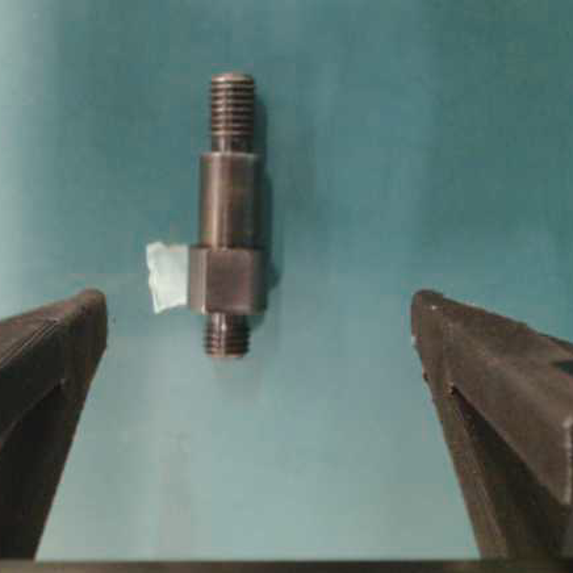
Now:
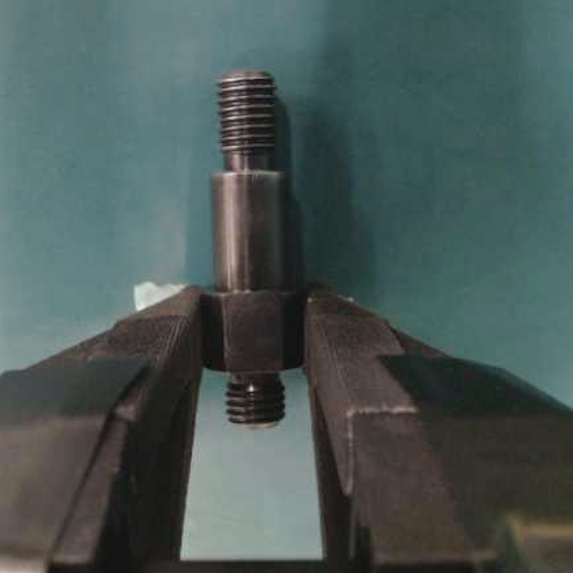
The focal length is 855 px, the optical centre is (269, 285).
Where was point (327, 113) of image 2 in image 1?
[309, 108]
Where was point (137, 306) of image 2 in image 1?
[148, 261]
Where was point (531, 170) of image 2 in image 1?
[472, 160]
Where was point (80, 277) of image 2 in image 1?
[103, 236]
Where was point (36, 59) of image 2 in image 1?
[74, 56]
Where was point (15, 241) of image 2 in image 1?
[50, 204]
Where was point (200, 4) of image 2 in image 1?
[208, 17]
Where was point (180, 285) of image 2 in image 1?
[183, 246]
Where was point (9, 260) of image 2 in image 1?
[45, 220]
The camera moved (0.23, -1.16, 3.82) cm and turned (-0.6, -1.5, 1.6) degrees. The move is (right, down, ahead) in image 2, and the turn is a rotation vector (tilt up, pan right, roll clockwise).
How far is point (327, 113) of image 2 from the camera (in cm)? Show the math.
Same point in image 1: (309, 108)
Lens distortion: small
Corrected for the turn = (309, 108) rotated by (0.6, 1.5, -1.6) degrees = (326, 97)
Shift in y = 97 - 113 = -16 px
Pixels from centre = 97 - 285 = -188 px
Depth = (focal length × move down - pixels from centre × move ahead) / shift = (855 × (-1.16) - (-188) × 3.82) / (-16) = (-991.8 - (-718.16)) / (-16) = -273.64 / (-16) = 17.1 cm
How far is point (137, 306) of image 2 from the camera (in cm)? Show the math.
Same point in image 1: (148, 261)
Lens distortion: small
Corrected for the turn = (148, 261) rotated by (0.6, 1.5, -1.6) degrees = (170, 255)
Shift in y = 255 - 306 = -51 px
Pixels from centre = 255 - 285 = -30 px
Depth = (focal length × move down - pixels from centre × move ahead) / shift = (855 × (-1.16) - (-30) × 3.82) / (-51) = (-991.8 - (-114.6)) / (-51) = -877.2 / (-51) = 17.2 cm
